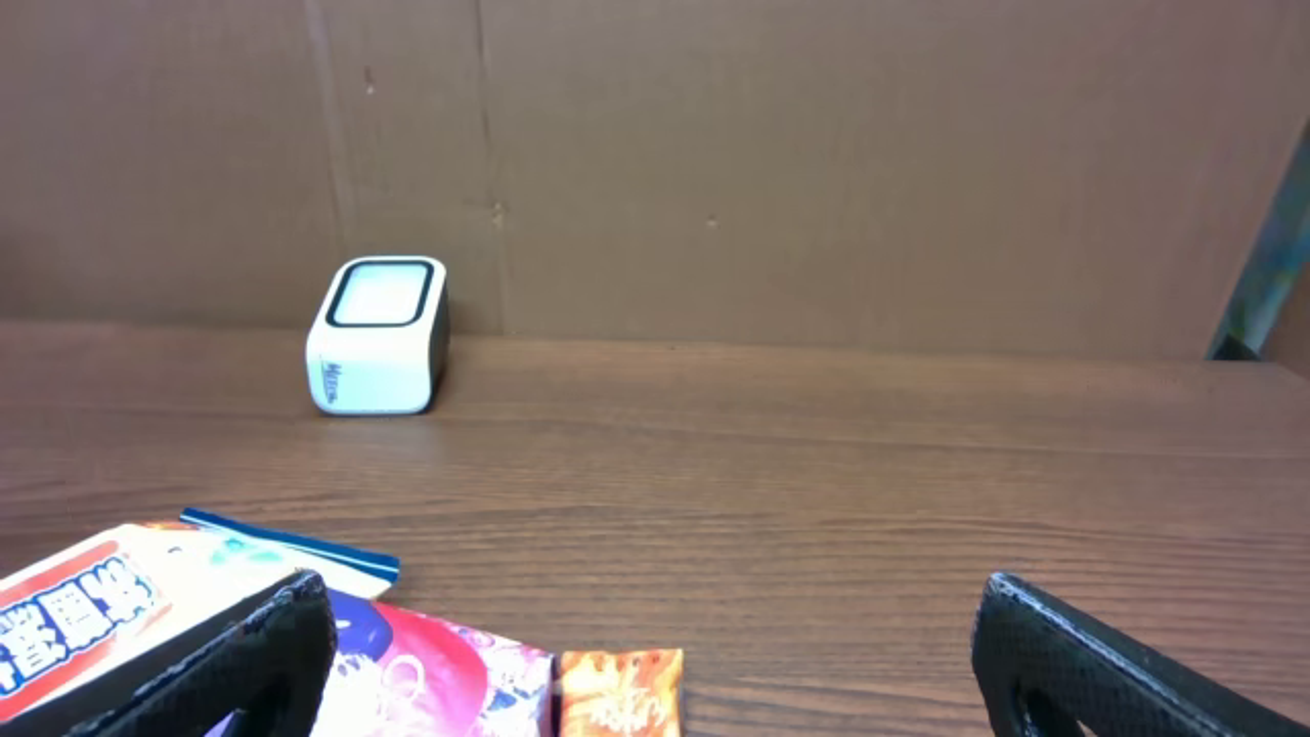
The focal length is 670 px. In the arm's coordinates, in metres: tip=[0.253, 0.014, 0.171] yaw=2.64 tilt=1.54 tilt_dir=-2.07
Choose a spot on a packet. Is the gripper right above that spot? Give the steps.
Packet: at (621, 686)
Where the gripper would land: below the image
Error right in the image: about -0.009 m
Error up in the image: about 0.108 m
Image right, in the arm's axes = (cos(yaw), sin(yaw)) = (cos(2.64), sin(2.64)) = (-0.877, 0.481)
Image up, in the arm's axes = (-sin(yaw), cos(yaw)) = (-0.481, -0.877)
Move = error right * image right + error up * image up = -0.009 * (-0.877, 0.481) + 0.108 * (-0.481, -0.877) = (-0.044, -0.099) m
New position = tip + move = (0.253, 0.014) + (-0.044, -0.099) = (0.209, -0.085) m
Length of the move = sqrt((-0.044)^2 + (-0.099)^2) = 0.108 m
Lined up (within 0.02 m)? 0.108 >= 0.02, so no
